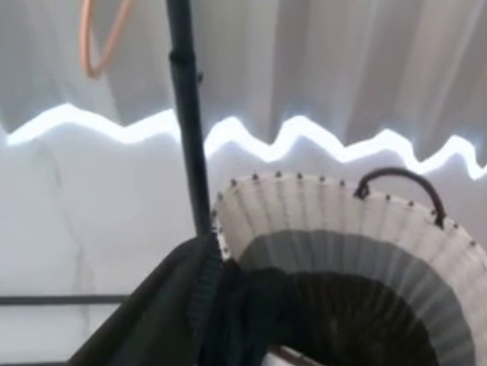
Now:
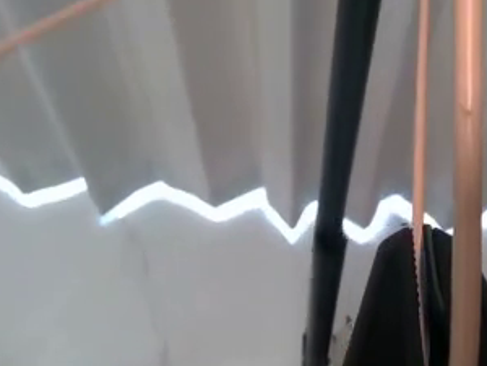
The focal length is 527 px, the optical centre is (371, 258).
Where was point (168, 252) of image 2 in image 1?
[78, 169]
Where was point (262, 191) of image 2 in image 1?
[170, 112]
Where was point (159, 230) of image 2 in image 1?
[72, 153]
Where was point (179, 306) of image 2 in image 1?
[91, 216]
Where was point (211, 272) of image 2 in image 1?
[122, 186]
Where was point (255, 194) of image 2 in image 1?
[164, 115]
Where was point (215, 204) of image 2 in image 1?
[123, 124]
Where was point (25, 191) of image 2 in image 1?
out of view
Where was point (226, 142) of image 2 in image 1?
[128, 58]
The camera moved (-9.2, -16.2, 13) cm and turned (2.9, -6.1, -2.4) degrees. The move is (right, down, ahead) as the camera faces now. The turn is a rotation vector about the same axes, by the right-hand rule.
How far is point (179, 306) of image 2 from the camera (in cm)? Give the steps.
Same point in image 1: (91, 216)
Lens distortion: small
With the camera's turn undone = (91, 216) rotated by (-2.9, 6.1, 2.4) degrees = (161, 234)
Disparity in y = 234 - 306 = -72 px
Pixels from centre = 234 - 258 = -24 px
Depth = (focal length × move down - pixels from centre × move ahead) / disparity = (527 × (-16.2) - (-24) × 13) / (-72) = (-8537.4 - (-312)) / (-72) = -8225.4 / (-72) = 114.2 cm
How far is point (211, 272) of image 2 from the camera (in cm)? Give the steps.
Same point in image 1: (122, 186)
Lens distortion: small
With the camera's turn undone = (122, 186) rotated by (-2.9, 6.1, 2.4) degrees = (191, 207)
Disparity in y = 207 - 272 = -65 px
Pixels from centre = 207 - 258 = -51 px
Depth = (focal length × move down - pixels from centre × move ahead) / disparity = (527 × (-16.2) - (-51) × 13) / (-65) = (-8537.4 - (-663)) / (-65) = -7874.4 / (-65) = 121.1 cm
